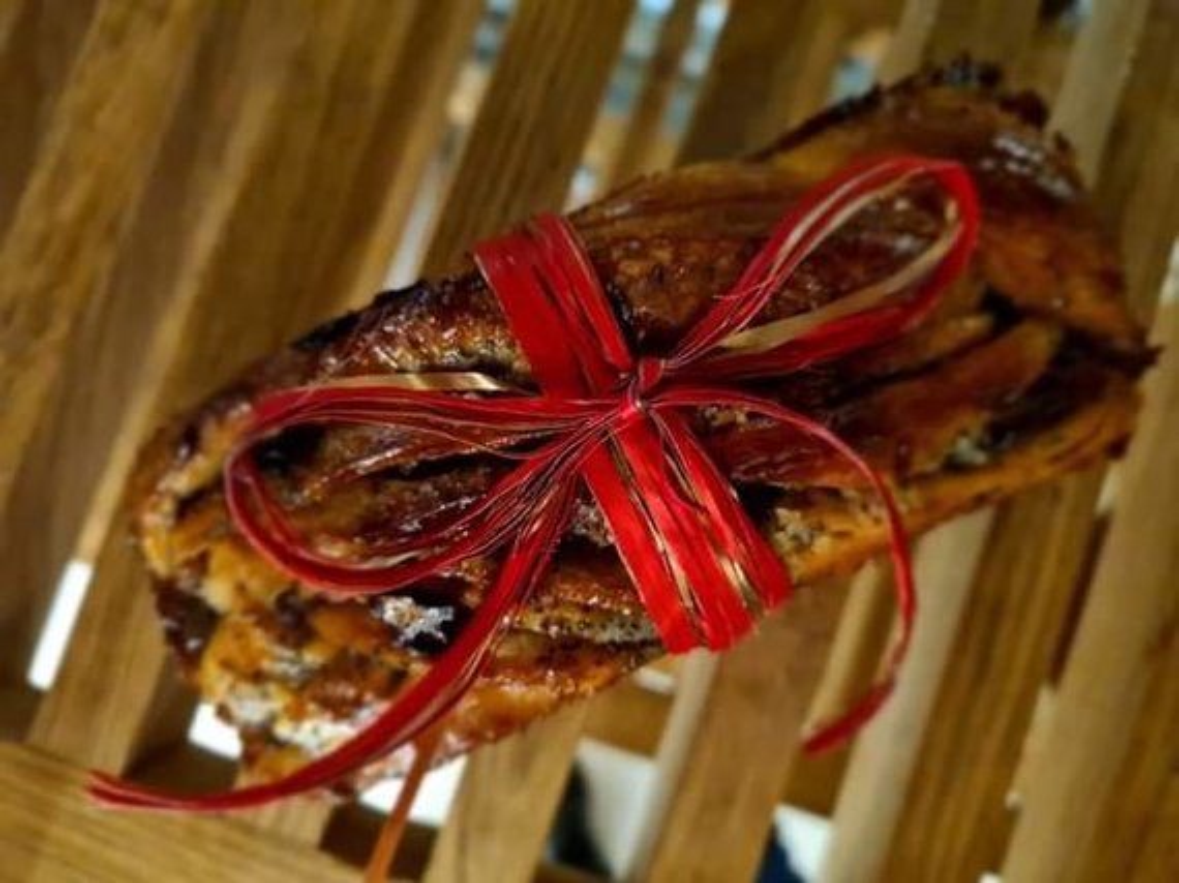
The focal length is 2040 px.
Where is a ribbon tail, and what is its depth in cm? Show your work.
Pixel: (402, 706)
Edge pixels: (108, 805), (571, 503)
Size in the image = sqrt((571 - 108)^2 + (805 - 503)^2) = 553 px
Actual size: about 13.2 cm
Distance = focal length * actual size / size in the image = 2040 * 13.2 / 553 = 48.7 cm
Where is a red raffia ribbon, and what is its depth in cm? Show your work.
Pixel: (607, 453)
Edge pixels: (92, 788), (973, 230)
Size in the image = sqrt((973 - 92)^2 + (788 - 230)^2) = 1043 px
Actual size: about 24.6 cm
Distance = focal length * actual size / size in the image = 2040 * 24.6 / 1043 = 48.1 cm
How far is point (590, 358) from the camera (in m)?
0.476
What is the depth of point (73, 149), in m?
0.561
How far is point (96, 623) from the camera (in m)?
0.578
